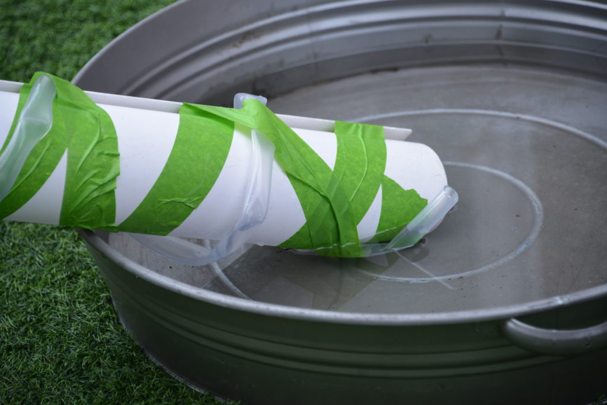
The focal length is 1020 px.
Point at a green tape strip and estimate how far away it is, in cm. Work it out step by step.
Location: (304, 180)
Edges: (246, 100), (358, 254)
Apparent size = √((358 - 246)² + (254 - 100)²) = 190 px
Physical size ≈ 17.5 cm
Distance from the camera = focal length · physical size / apparent size = 1020 · 17.5 / 190 = 93.9 cm
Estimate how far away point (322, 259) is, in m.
1.01
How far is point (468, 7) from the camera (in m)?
1.25
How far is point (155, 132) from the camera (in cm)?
88.0
